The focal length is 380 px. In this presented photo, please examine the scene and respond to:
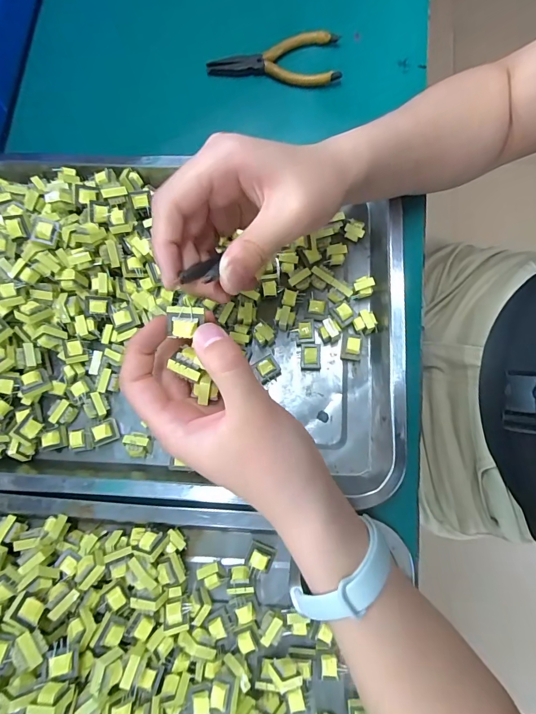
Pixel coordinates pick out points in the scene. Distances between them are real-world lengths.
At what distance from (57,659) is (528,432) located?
1.255 ft

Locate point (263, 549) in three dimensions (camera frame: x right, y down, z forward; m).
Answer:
(-0.003, 0.143, 0.281)

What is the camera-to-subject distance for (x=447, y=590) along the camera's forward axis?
103.1cm

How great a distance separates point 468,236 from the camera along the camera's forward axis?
0.783 m

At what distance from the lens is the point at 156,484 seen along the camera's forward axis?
0.915 ft

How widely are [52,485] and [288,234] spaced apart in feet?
0.804

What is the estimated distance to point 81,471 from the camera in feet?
0.956

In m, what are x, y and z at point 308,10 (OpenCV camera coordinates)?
(0.107, -0.922, 1.005)

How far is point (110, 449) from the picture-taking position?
0.311 m

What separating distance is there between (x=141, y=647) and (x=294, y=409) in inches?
7.58

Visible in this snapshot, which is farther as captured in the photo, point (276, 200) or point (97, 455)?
point (97, 455)

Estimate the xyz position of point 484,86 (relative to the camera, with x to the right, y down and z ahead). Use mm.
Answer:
(172, -215, 300)

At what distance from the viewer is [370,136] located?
9.81 inches

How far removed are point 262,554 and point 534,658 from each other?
1.033 meters

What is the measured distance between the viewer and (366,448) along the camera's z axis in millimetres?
300

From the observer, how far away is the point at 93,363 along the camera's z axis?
0.308m

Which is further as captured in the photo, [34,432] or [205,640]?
[34,432]

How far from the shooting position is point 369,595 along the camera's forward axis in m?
0.196

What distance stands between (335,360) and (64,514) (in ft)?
0.781

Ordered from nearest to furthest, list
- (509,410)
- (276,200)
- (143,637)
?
(276,200) → (143,637) → (509,410)

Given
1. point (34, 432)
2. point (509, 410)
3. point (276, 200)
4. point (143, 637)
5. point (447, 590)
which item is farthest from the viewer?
point (447, 590)

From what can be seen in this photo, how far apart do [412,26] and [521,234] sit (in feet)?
2.656
